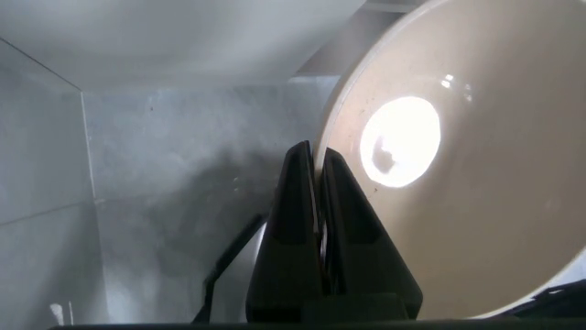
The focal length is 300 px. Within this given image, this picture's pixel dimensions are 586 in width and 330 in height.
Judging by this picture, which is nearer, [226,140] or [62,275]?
[62,275]

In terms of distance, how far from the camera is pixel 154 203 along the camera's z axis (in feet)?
2.18

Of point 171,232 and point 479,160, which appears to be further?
point 171,232

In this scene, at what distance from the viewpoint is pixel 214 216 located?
2.338 feet

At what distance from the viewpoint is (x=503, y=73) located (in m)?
0.15

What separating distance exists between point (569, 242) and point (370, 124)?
111 millimetres

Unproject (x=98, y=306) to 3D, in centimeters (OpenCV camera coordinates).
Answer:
(-40.2, 28.7, 60.9)

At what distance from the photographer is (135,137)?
2.098ft

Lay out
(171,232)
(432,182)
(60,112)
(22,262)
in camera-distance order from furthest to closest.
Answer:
(171,232) > (60,112) > (22,262) > (432,182)

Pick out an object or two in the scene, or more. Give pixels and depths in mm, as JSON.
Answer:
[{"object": "deep bowl", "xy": [458, 174], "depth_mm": 176}]

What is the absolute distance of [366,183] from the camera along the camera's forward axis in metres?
0.17

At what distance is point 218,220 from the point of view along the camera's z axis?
0.71m

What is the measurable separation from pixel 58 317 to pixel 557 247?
621mm

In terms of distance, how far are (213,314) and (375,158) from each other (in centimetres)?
47.7

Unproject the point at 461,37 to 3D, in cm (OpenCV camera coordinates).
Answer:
(7.6, -5.9, 13.2)

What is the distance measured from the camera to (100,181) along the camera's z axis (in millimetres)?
622

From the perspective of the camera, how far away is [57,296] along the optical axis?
462mm

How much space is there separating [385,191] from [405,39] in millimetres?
87
